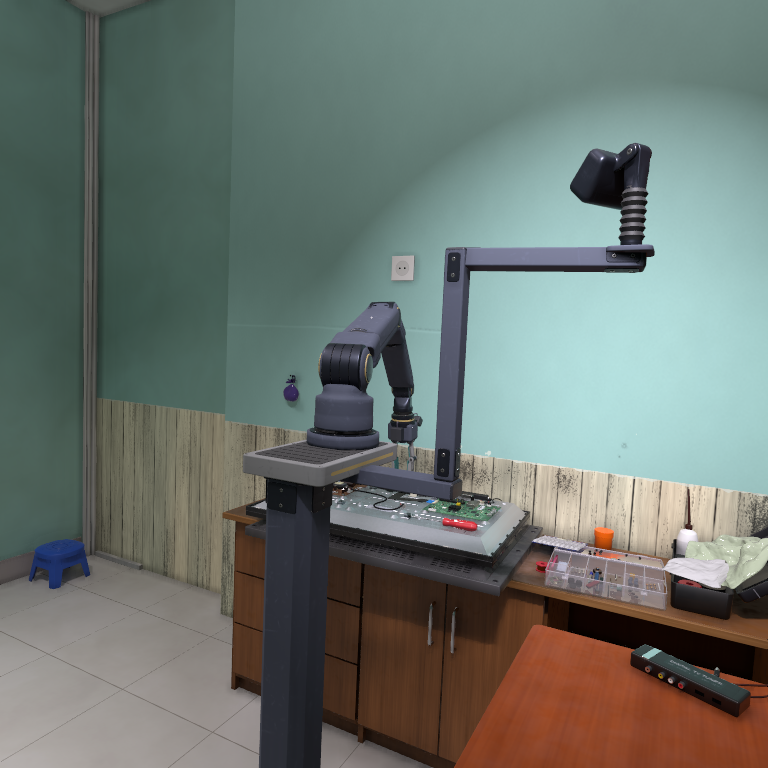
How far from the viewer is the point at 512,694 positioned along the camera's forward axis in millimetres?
890

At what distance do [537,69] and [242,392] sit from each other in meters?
1.538

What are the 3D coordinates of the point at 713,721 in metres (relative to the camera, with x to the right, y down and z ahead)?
(0.488, 0.500, 0.846)

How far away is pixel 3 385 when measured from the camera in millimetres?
2549

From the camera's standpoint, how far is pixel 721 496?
1.538 metres

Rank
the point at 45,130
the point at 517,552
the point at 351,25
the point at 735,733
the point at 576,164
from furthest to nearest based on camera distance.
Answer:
the point at 45,130, the point at 351,25, the point at 576,164, the point at 517,552, the point at 735,733

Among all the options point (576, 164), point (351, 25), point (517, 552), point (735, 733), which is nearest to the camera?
point (735, 733)

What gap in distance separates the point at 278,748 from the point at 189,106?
2551 mm

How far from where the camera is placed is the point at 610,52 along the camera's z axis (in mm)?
1615

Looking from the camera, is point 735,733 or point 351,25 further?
point 351,25

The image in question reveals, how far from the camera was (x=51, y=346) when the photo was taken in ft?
8.953

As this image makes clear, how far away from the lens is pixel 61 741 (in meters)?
1.629

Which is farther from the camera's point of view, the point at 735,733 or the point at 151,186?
the point at 151,186

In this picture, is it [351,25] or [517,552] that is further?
[351,25]

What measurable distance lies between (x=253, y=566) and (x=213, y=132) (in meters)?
1.842

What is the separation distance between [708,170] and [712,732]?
1335 mm

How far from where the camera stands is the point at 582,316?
1.682 meters

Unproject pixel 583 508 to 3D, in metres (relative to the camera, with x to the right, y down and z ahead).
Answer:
(0.596, 0.372, 1.705)

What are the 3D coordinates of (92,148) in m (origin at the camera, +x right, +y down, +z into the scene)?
(-1.437, -1.161, 2.814)

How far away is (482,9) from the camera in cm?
177.9

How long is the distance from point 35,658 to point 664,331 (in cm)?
235.2

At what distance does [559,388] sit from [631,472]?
313mm

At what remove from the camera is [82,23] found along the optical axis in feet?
9.010
